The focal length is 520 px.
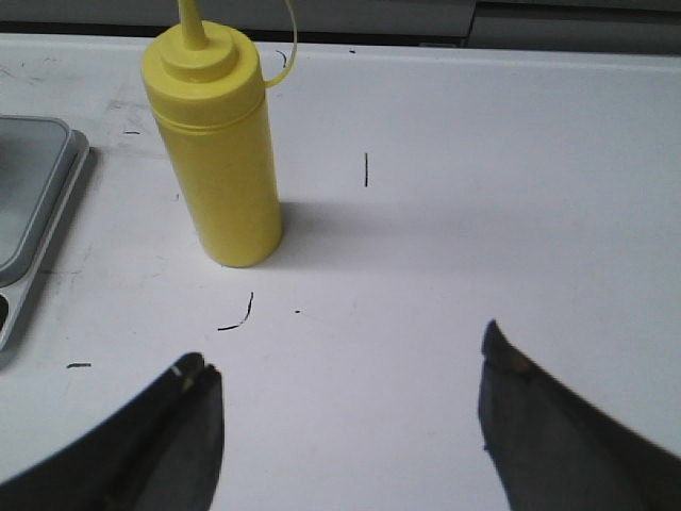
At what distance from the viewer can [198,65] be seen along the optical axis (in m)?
0.255

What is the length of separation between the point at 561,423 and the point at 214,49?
0.239 meters

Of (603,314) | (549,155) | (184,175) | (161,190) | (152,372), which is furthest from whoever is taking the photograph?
(549,155)

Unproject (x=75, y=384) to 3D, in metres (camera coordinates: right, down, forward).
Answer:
(-0.171, 0.092, 0.345)

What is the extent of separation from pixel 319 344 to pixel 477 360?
10.8cm

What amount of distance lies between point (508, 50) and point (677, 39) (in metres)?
0.166

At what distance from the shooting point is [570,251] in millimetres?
408

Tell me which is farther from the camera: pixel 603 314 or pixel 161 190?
pixel 161 190

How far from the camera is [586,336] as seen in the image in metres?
0.369

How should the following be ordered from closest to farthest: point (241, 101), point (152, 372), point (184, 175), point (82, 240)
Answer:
1. point (241, 101)
2. point (184, 175)
3. point (152, 372)
4. point (82, 240)

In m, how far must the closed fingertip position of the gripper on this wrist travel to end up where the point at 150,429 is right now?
0.048

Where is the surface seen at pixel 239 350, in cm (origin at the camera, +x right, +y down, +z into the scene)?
(-6.7, 7.4, 36.0)

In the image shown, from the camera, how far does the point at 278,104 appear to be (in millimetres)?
490

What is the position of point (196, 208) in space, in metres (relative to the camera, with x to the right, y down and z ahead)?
(-0.091, -0.023, 0.338)

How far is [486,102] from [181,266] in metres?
0.316

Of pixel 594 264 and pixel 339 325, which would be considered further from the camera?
pixel 594 264

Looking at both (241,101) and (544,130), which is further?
(544,130)

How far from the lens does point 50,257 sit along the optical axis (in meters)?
0.395

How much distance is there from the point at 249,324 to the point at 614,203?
1.017ft

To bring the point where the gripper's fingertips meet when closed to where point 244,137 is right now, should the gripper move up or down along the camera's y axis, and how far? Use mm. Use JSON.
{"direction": "up", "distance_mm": 89}

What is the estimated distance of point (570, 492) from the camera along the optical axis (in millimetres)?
74

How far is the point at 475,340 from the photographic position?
1.204ft

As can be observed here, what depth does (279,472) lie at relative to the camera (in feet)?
1.044

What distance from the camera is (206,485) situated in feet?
0.345

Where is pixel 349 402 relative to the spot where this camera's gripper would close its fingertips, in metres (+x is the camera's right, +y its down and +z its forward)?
(0.005, 0.072, 0.225)

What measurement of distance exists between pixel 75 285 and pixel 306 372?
0.596 ft

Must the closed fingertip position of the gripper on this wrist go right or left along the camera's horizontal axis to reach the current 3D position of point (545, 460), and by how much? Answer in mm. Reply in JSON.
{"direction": "right", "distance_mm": 30}
